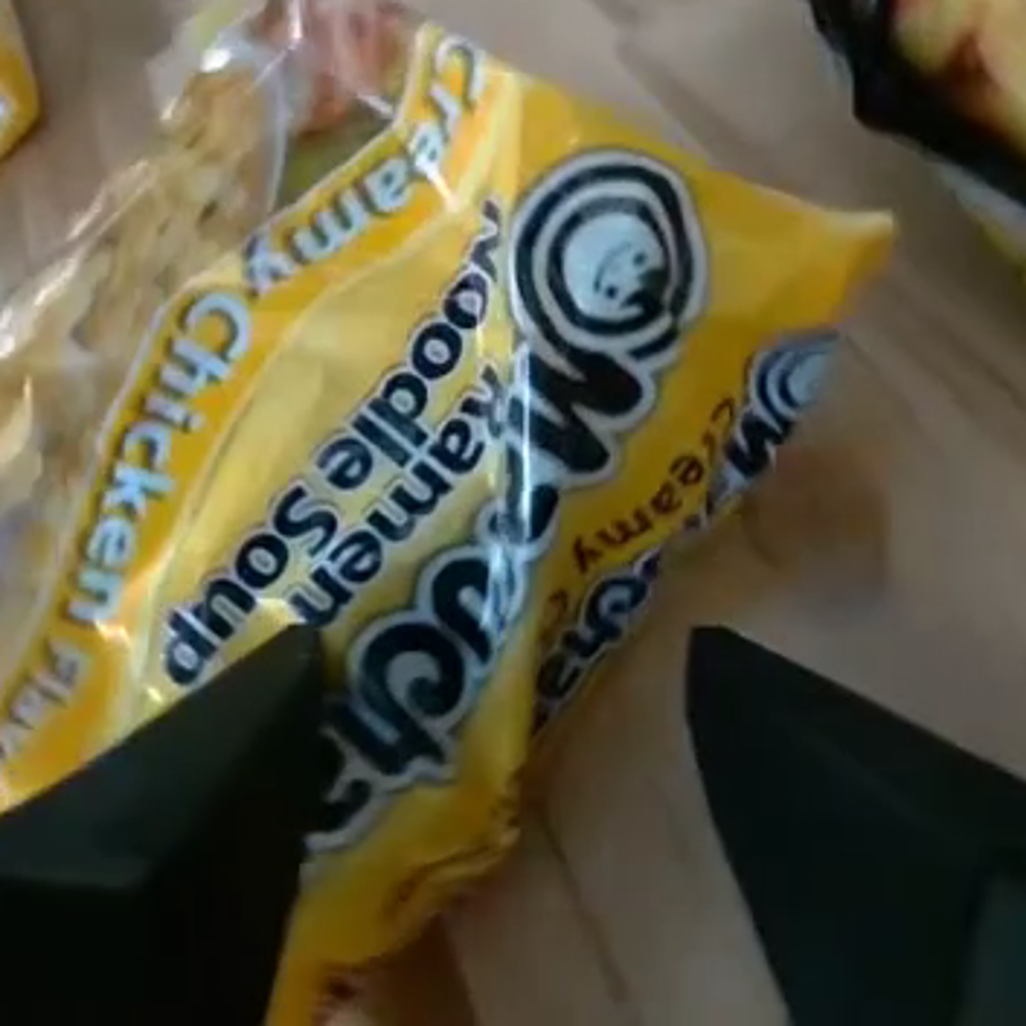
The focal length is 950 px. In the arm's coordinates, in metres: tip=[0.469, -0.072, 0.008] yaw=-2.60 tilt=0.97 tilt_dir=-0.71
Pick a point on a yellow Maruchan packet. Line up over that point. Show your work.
Yellow Maruchan packet: at (367, 504)
Going straight down, the gripper lands at: (520, 674)
Gap right in the picture ≈ -0.011 m
Gap up in the picture ≈ 0.016 m
Picture right, in the arm's axes = (cos(yaw), sin(yaw)) = (cos(-2.60), sin(-2.60)) = (-0.857, -0.516)
Picture up, in the arm's axes = (-sin(yaw), cos(yaw)) = (0.516, -0.857)
Move = gap right × picture right + gap up × picture up = -0.011 × (-0.857, -0.516) + 0.016 × (0.516, -0.857) = (0.018, -0.008) m
New position = tip + move = (0.469, -0.072) + (0.018, -0.008) = (0.487, -0.080) m
Distance to move = √(0.018² + (-0.008)²) = 0.01970 m
Lined up to begin with (within 0.02 m)? 0.01970 < 0.02, so yes
